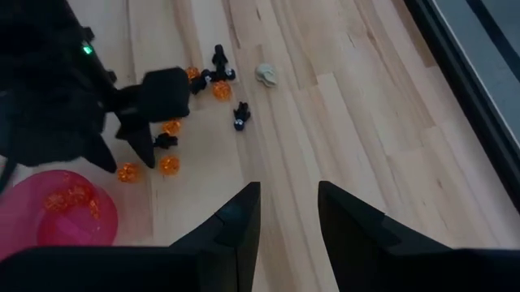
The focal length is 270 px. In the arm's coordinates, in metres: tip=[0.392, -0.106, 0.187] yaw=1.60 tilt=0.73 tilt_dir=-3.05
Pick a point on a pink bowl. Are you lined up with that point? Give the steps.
Pink bowl: pixel (35, 225)
Where the gripper would land if lowered straight down: (281, 228)
Offset right in the picture ≈ -0.279 m
Offset up in the picture ≈ 0.002 m
Picture right, in the arm's axes = (cos(yaw), sin(yaw)) = (cos(1.60), sin(1.60)) = (-0.029, 1.000)
Picture up, in the arm's axes = (-sin(yaw), cos(yaw)) = (-1.000, -0.029)
Move = offset right × picture right + offset up × picture up = -0.279 × (-0.029, 1.000) + 0.002 × (-1.000, -0.029) = (0.006, -0.279) m
Goal = tip + move = (0.392, -0.106) + (0.006, -0.279) = (0.398, -0.385) m
Length of the move = √(0.006² + (-0.279)²) = 0.279 m
Lined up (within 0.02 m)? 0.279 ≥ 0.02, so no
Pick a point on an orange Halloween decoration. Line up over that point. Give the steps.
Orange Halloween decoration: pixel (168, 162)
Where the gripper would land if lowered straight down: (281, 228)
Offset right in the picture ≈ -0.132 m
Offset up in the picture ≈ 0.075 m
Picture right, in the arm's axes = (cos(yaw), sin(yaw)) = (cos(1.60), sin(1.60)) = (-0.029, 1.000)
Picture up, in the arm's axes = (-sin(yaw), cos(yaw)) = (-1.000, -0.029)
Move = offset right × picture right + offset up × picture up = -0.132 × (-0.029, 1.000) + 0.075 × (-1.000, -0.029) = (-0.071, -0.134) m
Goal = tip + move = (0.392, -0.106) + (-0.071, -0.134) = (0.321, -0.240) m
Length of the move = √((-0.071)² + (-0.134)²) = 0.152 m
Lined up to begin with (within 0.02 m)? 0.152 ≥ 0.02, so no
